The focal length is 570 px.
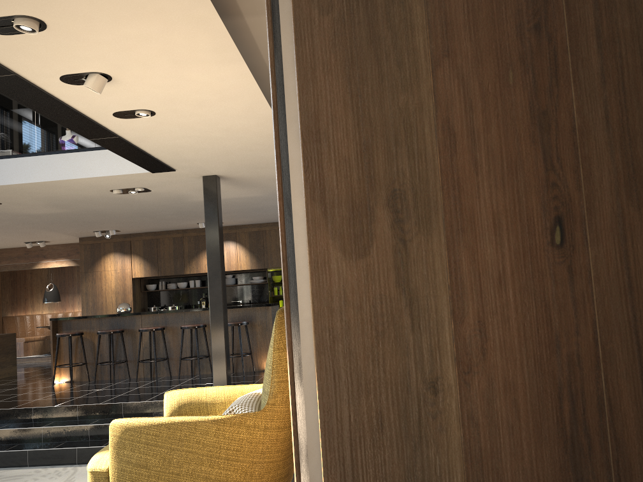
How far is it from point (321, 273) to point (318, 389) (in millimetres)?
254

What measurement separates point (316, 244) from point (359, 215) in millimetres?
115

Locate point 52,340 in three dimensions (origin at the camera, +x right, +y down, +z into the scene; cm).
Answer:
(-426, 159, 894)

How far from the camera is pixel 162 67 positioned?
373cm

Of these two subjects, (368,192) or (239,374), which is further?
(239,374)

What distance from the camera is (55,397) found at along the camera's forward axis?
7.49 meters

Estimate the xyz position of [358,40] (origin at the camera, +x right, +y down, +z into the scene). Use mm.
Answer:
(84, -454, 1286)

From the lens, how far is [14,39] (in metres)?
3.22

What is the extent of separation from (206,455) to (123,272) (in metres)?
10.5

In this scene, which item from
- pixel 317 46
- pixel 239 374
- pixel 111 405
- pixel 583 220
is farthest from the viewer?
pixel 239 374

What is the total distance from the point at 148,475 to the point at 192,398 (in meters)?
0.70

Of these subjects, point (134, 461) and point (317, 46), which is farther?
point (134, 461)

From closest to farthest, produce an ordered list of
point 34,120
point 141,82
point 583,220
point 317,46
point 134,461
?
point 583,220 → point 317,46 → point 134,461 → point 141,82 → point 34,120

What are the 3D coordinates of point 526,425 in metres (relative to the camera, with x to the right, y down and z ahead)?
(0.43, 0.39, 1.18)

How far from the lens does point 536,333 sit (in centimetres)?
120

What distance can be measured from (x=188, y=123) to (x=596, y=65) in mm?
4144

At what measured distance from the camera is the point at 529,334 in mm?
1197

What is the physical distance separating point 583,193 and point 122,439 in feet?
6.60

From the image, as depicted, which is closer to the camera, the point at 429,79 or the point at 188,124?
the point at 429,79

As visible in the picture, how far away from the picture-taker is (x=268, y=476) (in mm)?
2334

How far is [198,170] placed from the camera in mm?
6719

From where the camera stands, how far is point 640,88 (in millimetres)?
1219

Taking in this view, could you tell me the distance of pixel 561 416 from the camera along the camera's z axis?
3.86ft
